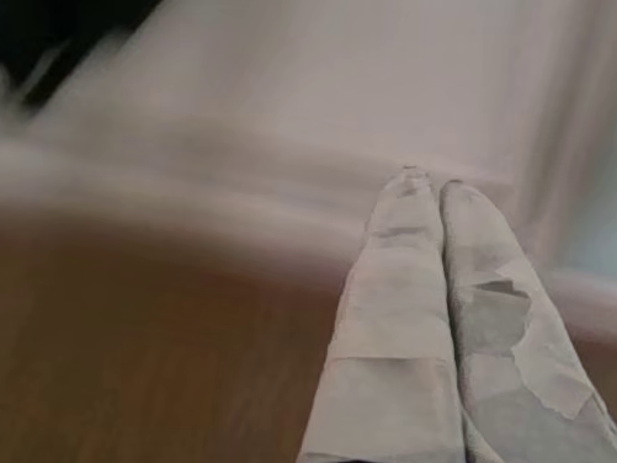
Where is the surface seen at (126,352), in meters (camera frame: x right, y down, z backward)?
(-0.184, 0.124, -0.816)

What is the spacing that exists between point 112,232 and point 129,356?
0.150 meters

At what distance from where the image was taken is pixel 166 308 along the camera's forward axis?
2.750 feet

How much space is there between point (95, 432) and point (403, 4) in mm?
585

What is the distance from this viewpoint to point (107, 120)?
0.882 meters

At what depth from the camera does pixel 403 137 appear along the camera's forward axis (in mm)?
843

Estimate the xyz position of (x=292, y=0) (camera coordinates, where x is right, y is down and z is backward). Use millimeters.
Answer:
(-17, -275, -950)

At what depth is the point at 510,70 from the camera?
87.9 centimetres

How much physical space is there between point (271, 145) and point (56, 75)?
24.6cm

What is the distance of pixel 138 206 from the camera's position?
84.3 centimetres

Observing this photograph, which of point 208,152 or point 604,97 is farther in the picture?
point 208,152

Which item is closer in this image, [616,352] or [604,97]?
[604,97]

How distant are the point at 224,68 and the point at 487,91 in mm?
296

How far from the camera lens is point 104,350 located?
819mm

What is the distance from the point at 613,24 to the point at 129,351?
559mm

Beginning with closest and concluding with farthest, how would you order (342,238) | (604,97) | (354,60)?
1. (604,97)
2. (342,238)
3. (354,60)

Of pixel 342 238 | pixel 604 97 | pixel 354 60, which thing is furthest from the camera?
pixel 354 60

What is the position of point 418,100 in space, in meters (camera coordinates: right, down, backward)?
(0.122, -0.144, -0.866)

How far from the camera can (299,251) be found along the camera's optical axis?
32.49 inches

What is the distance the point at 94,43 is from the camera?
0.892 meters

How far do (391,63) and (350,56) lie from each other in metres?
0.048

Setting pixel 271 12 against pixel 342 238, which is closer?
pixel 342 238

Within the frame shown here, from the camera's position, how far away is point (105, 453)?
763 millimetres
